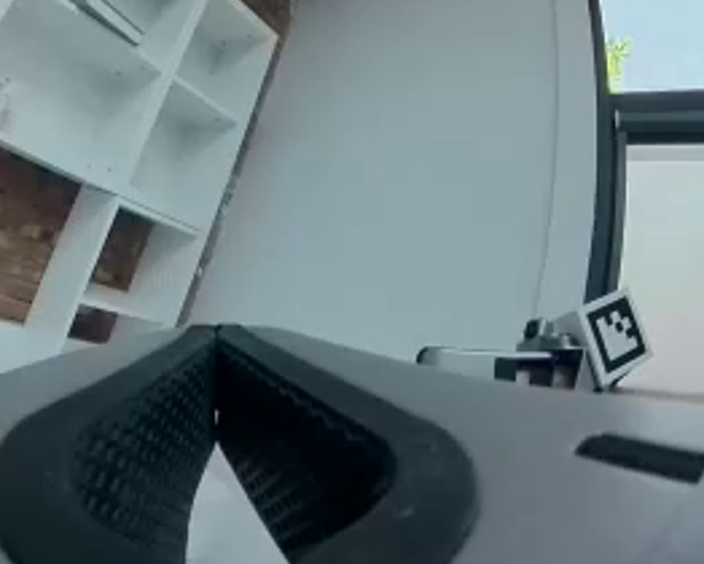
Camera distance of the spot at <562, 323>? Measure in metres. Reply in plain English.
The camera sees the spot at <562, 323> at a depth of 0.383 metres.
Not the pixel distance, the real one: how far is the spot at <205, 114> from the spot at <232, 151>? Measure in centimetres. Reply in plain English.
Measured point to point, the spot at <205, 114> and the spot at <232, 151> are 13.6 centimetres apart.
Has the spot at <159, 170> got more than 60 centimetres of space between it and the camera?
yes
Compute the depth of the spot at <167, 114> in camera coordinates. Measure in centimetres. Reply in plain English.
Seen from the camera, the spot at <167, 114> lies at a depth of 106.7 centimetres.
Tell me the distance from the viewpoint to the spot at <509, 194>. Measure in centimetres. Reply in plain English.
The range from the camera to the spot at <509, 194> is 107.1 centimetres.
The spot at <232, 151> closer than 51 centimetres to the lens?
no
